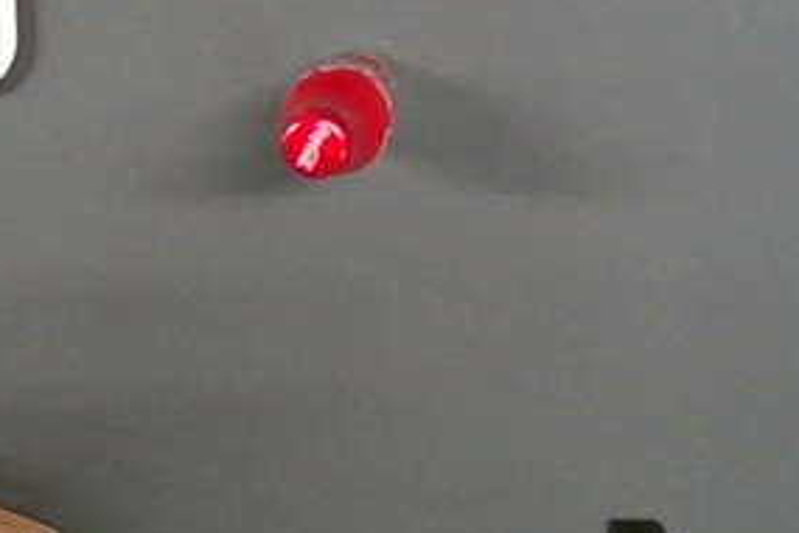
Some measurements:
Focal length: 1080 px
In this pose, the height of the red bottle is 184 mm.
